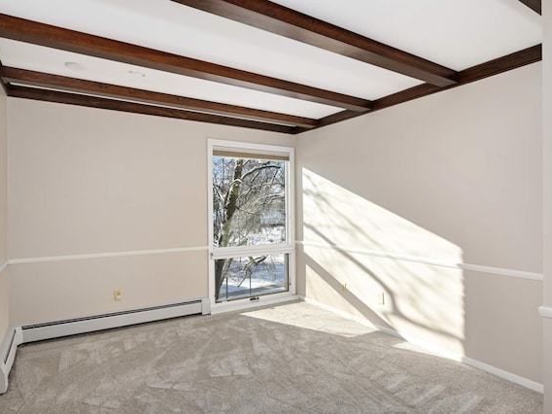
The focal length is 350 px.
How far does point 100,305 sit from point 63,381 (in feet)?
3.77

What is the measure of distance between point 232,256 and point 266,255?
0.54 meters

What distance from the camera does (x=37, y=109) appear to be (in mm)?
3486

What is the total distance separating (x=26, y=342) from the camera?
3406mm

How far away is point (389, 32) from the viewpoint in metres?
2.30

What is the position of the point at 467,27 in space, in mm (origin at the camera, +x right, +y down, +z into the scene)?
(1240, -1159, 2263)

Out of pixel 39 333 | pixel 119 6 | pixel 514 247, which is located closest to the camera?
pixel 119 6

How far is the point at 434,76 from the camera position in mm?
2865

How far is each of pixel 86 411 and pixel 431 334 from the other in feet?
9.54

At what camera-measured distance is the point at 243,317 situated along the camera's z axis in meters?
4.27

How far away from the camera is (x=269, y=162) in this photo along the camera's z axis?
5.05 metres

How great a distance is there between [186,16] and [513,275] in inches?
116

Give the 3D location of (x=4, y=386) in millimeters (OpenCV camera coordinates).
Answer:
(-1977, 1305, 2528)

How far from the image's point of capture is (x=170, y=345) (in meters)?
3.40

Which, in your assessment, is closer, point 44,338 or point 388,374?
point 388,374

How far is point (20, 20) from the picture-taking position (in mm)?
2112

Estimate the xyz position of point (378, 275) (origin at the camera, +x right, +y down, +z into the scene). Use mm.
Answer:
(1123, 752, 3833)

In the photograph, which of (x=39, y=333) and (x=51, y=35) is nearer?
(x=51, y=35)

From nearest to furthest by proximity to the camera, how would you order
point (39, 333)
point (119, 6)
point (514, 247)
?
1. point (119, 6)
2. point (514, 247)
3. point (39, 333)

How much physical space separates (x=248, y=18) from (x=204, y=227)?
2970 mm

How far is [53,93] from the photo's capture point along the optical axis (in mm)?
3528

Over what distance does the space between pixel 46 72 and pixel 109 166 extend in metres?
1.12

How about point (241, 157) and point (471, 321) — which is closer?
point (471, 321)
